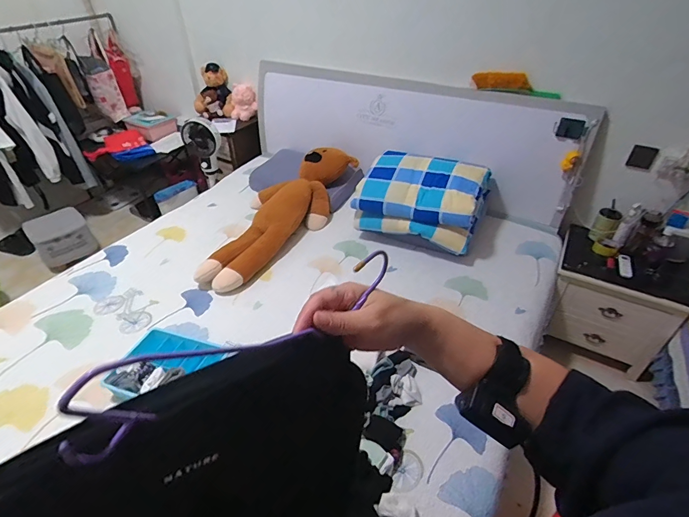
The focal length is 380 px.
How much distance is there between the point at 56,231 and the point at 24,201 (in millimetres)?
332

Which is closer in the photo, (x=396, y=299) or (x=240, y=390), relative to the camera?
(x=396, y=299)

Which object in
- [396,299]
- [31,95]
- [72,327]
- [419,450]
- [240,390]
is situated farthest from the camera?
[31,95]

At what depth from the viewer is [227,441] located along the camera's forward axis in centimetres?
79.3

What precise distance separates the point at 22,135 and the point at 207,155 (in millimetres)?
998

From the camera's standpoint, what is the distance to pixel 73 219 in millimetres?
2216

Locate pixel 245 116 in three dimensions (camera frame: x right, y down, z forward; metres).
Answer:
(-0.600, -0.865, 2.332)

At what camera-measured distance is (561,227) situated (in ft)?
5.726

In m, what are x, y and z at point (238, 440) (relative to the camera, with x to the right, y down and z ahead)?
(-0.220, 0.378, 0.798)

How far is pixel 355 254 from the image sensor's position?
1702 mm

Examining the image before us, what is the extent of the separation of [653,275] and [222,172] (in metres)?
2.255

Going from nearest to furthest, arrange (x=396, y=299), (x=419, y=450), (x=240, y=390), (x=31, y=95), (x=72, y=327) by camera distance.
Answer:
(x=396, y=299) → (x=240, y=390) → (x=419, y=450) → (x=72, y=327) → (x=31, y=95)

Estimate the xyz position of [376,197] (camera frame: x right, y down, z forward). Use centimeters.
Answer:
(13.4, -25.4, 160.5)

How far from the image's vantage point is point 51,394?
1180mm

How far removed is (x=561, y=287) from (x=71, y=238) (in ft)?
8.349

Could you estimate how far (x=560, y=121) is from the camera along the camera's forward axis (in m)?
1.561

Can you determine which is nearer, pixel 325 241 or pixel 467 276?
pixel 467 276

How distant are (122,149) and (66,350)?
1553mm

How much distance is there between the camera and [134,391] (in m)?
1.089

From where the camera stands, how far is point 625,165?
1.562 metres

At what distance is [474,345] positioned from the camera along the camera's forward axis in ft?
1.303

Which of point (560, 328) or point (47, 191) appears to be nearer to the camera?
point (560, 328)

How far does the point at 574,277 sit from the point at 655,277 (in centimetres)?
37.9
